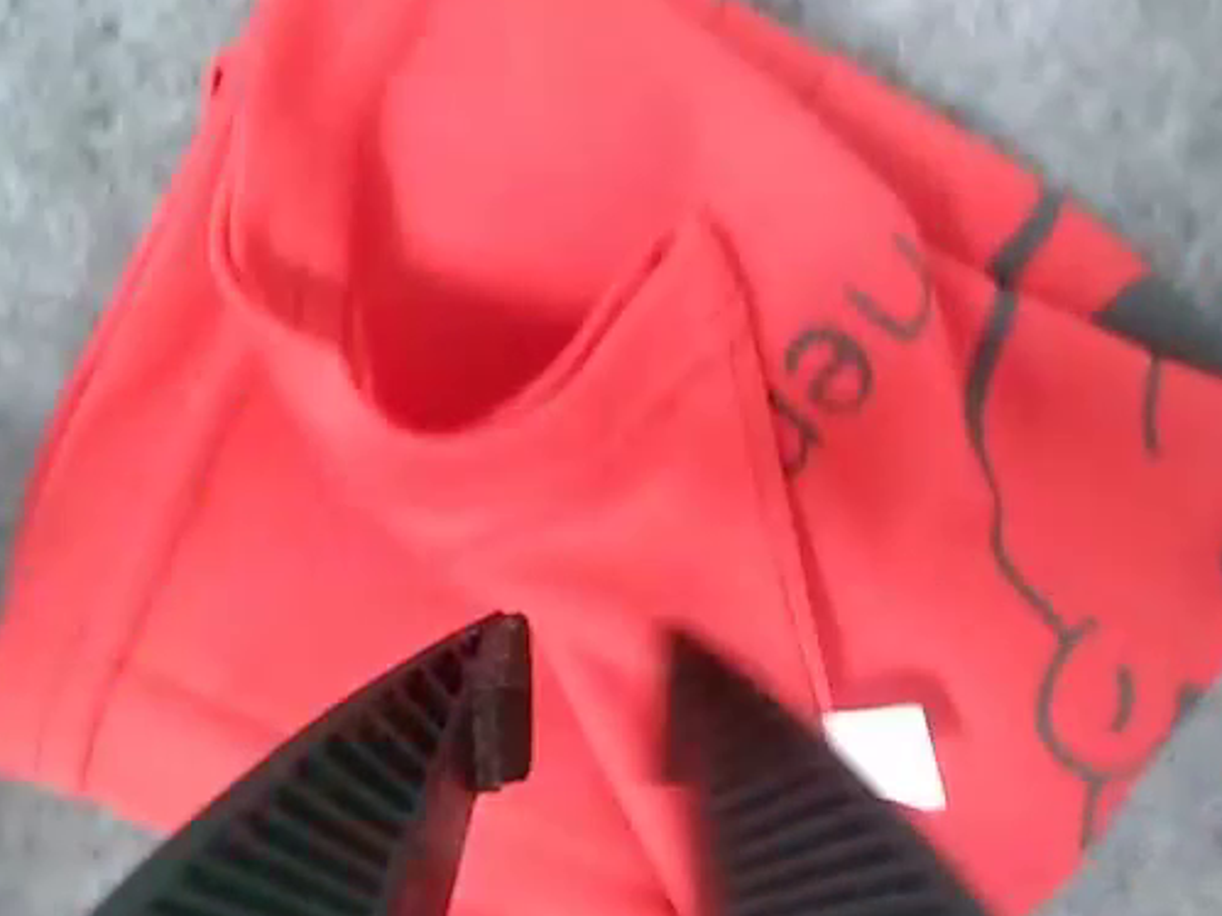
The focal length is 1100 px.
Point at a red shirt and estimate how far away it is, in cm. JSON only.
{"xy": [535, 346], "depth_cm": 16.2}
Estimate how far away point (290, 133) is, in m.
0.16
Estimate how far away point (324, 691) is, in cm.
17.6
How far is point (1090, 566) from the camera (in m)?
0.18
